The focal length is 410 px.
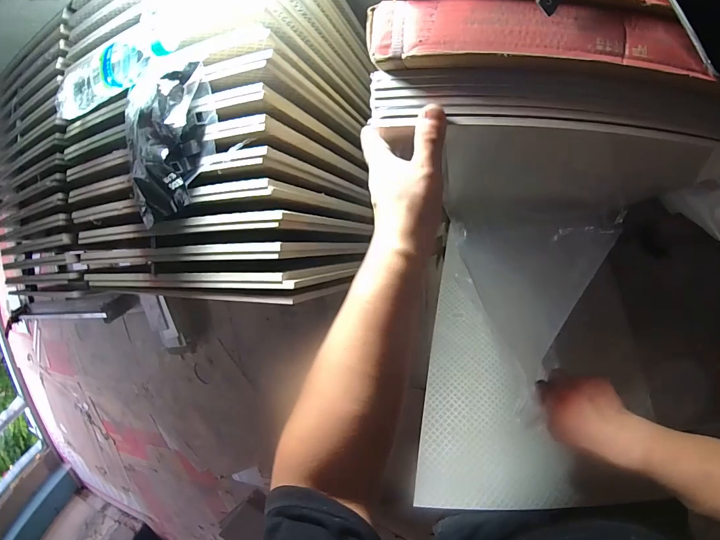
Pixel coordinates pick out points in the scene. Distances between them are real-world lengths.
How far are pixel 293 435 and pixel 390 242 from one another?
16.9cm

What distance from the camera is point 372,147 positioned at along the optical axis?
1.241 ft

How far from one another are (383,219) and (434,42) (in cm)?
15.5

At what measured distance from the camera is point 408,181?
32.8 centimetres

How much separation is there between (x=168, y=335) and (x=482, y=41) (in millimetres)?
1537

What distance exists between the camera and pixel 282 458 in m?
0.292

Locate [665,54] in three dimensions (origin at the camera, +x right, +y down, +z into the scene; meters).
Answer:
(0.236, -0.193, 0.233)

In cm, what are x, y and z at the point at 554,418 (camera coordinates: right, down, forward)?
(21.0, 16.9, 39.3)

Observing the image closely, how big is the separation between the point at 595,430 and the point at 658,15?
0.420m

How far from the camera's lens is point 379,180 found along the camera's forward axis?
0.359 metres

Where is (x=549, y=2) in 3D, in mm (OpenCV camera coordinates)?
(131, -222, 250)

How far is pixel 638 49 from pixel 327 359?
14.12 inches

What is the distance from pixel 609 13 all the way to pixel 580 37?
0.039 m

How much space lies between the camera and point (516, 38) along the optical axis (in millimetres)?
272

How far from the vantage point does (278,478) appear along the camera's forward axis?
0.295m

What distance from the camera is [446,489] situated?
0.530 metres

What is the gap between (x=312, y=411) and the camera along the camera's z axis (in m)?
0.284

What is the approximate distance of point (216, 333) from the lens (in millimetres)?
1533
